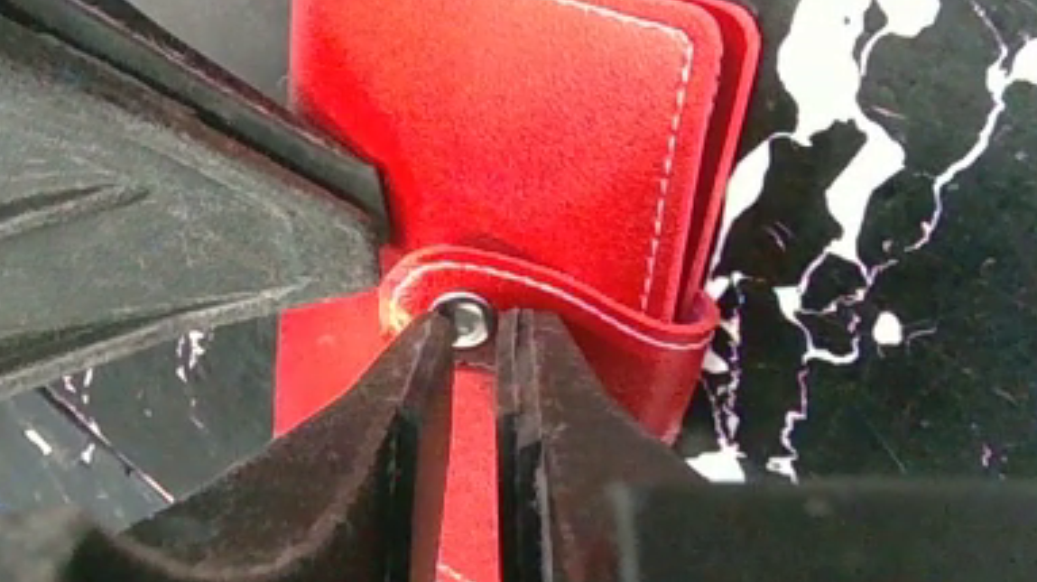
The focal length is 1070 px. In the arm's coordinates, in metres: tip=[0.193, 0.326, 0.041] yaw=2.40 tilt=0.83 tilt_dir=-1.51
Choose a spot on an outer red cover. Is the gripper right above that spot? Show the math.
Outer red cover: at (545, 104)
Spot straight below the gripper: (485, 324)
Error right in the picture ≈ 0.006 m
Error up in the picture ≈ 0.032 m
Picture right, in the arm's axes = (cos(yaw), sin(yaw)) = (cos(2.40), sin(2.40)) = (-0.737, 0.675)
Picture up, in the arm's axes = (-sin(yaw), cos(yaw)) = (-0.675, -0.737)
Move = error right · picture right + error up · picture up = 0.006 · (-0.737, 0.675) + 0.032 · (-0.675, -0.737) = (-0.026, -0.020) m
New position = tip + move = (0.193, 0.326) + (-0.026, -0.020) = (0.167, 0.306) m
Length of the move = √((-0.026)² + (-0.020)²) = 0.033 m
Lined up (within 0.02 m)? 0.033 ≥ 0.02, so no
